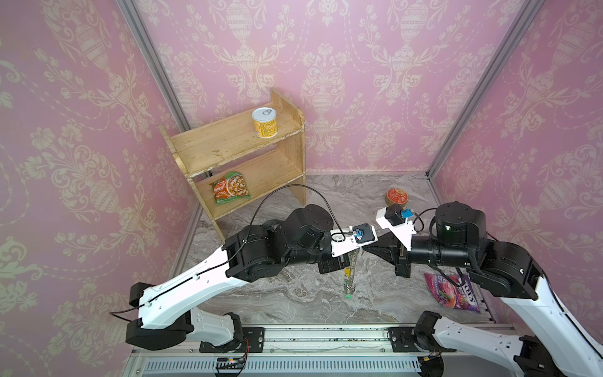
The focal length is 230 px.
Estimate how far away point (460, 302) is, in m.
0.79
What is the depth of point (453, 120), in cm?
103.3
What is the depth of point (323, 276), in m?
0.89
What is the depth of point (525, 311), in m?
0.39
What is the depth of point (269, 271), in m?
0.38
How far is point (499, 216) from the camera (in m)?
0.83
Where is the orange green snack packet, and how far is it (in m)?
(232, 186), 0.872 m
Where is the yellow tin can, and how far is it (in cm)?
(265, 118), 70.7 cm
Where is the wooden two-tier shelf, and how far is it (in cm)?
(206, 154), 69.3 cm
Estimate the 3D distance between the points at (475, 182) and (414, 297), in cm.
53.5
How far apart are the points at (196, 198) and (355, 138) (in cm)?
73.7
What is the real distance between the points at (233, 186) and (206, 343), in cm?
52.3
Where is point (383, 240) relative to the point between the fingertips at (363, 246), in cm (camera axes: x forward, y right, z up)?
-4.3, 3.2, 2.1
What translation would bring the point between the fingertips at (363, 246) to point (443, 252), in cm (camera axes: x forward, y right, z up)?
-10.5, 12.4, 1.2
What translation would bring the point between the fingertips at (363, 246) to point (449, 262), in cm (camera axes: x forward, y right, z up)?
-10.7, 13.5, -0.7
